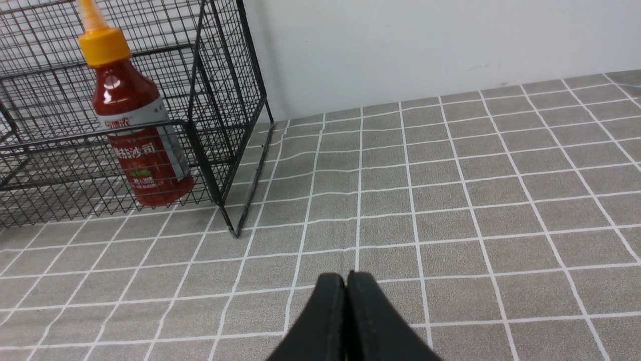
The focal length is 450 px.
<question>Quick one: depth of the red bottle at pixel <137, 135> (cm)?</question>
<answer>About 37.7 centimeters</answer>
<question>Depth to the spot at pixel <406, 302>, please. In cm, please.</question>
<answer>About 32.6 centimeters</answer>
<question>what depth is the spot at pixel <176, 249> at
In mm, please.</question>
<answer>About 421 millimeters</answer>
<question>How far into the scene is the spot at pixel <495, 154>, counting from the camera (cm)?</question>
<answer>About 46.2 centimeters</answer>
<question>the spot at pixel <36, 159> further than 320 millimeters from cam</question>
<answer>Yep</answer>
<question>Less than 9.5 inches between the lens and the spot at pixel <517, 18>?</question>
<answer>Nope</answer>
